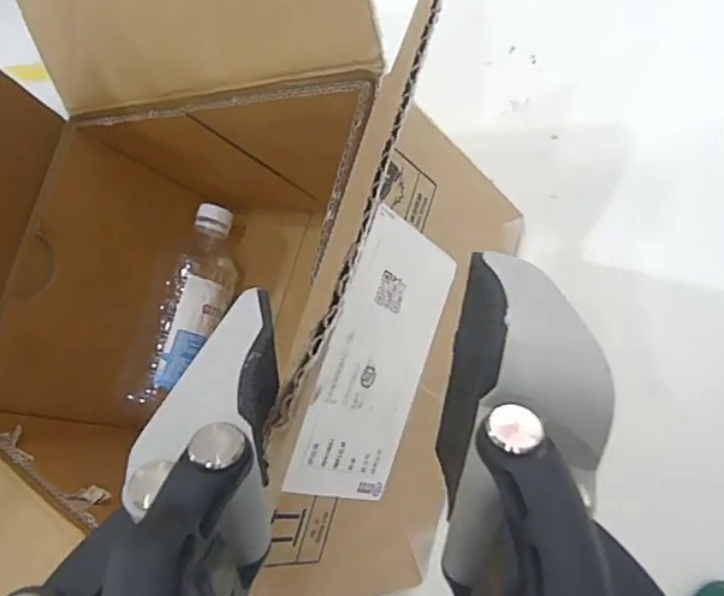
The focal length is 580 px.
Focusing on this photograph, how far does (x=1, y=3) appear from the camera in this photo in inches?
122.02

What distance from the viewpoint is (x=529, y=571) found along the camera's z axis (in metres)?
0.069

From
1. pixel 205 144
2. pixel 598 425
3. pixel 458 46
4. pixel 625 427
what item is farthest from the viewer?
pixel 458 46

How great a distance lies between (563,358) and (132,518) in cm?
6.9

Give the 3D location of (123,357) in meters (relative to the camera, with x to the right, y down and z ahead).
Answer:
(-0.180, 0.045, 0.431)

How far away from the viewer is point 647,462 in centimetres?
27.9

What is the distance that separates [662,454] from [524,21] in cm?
29.8

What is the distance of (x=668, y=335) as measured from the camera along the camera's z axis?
288mm

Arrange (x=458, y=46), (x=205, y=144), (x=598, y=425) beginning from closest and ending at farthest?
(x=598, y=425) → (x=205, y=144) → (x=458, y=46)

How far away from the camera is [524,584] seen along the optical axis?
0.224ft

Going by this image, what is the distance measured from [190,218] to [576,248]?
29.8 centimetres

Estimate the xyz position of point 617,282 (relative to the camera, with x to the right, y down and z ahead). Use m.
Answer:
(0.138, -0.008, 0.311)

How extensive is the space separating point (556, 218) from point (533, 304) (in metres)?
0.262

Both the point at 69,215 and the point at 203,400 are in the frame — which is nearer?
the point at 203,400

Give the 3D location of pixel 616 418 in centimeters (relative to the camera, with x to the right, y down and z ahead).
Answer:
(13.1, 6.3, 29.4)

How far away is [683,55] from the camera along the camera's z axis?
32.1 centimetres

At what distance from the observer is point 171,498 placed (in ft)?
0.257

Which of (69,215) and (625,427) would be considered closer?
(625,427)

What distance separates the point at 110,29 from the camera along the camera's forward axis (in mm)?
335

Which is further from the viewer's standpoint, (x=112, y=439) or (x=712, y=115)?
(x=112, y=439)

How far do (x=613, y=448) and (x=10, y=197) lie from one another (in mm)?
386

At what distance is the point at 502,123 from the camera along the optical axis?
385 millimetres

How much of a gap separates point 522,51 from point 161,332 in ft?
1.106
